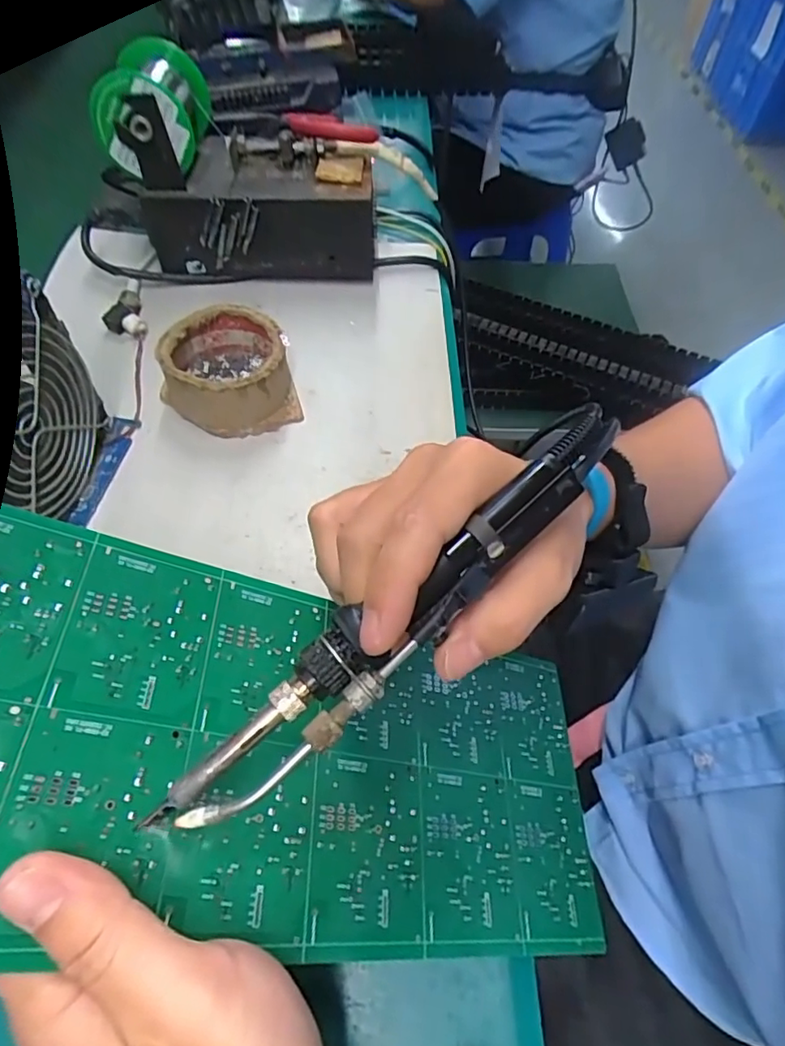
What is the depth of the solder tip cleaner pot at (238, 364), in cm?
39.8
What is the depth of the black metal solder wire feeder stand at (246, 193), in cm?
45.5
